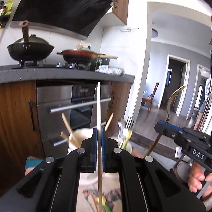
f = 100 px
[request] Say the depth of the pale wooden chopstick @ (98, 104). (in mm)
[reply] 147 millimeters
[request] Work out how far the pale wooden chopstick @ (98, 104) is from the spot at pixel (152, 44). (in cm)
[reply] 400.6 centimeters
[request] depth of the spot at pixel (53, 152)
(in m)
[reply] 0.519 meters
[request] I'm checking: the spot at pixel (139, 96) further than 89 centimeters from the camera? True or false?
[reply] true
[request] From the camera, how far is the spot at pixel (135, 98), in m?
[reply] 1.150 meters
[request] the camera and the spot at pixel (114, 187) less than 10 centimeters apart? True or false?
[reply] false
